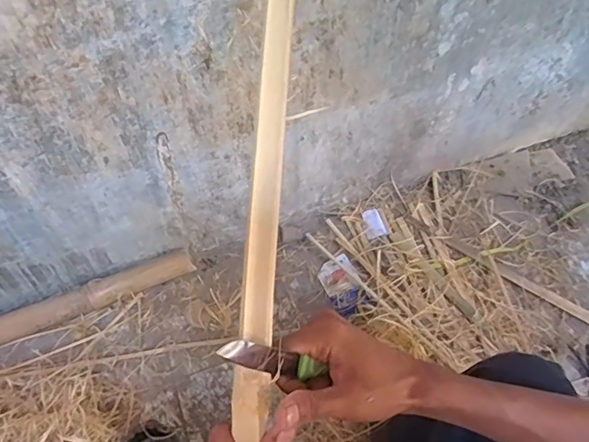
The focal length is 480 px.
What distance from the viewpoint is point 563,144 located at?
1.488m

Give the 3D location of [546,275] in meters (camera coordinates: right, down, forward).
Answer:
(0.622, 0.135, 1.188)

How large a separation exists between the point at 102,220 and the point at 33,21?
1.484 feet

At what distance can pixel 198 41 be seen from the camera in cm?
82.6

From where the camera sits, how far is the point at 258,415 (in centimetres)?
33.9

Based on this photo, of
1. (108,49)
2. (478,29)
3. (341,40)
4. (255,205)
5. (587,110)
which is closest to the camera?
(255,205)

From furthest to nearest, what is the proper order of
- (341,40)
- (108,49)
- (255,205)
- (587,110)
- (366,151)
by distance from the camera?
(587,110)
(366,151)
(341,40)
(108,49)
(255,205)

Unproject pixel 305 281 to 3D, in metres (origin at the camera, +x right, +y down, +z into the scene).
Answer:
(0.028, 0.150, 1.192)

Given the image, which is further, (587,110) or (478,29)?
(587,110)

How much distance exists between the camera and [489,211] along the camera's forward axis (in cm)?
130.5

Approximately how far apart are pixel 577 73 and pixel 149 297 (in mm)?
1288

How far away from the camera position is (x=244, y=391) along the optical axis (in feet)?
1.116

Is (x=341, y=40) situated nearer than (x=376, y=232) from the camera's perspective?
Yes

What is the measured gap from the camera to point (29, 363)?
105.5 centimetres

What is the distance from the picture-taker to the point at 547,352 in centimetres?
103.0

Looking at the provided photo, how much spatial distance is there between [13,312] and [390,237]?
919 millimetres

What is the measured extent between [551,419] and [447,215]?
0.941m

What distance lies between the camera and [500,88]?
1.227 meters

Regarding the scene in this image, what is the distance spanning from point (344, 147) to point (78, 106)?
23.55 inches

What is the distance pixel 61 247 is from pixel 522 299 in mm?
1070

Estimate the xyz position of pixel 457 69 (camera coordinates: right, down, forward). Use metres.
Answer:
(0.378, -0.353, 1.119)

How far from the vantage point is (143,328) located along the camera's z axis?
1124 millimetres

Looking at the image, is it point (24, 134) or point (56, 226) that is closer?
point (24, 134)
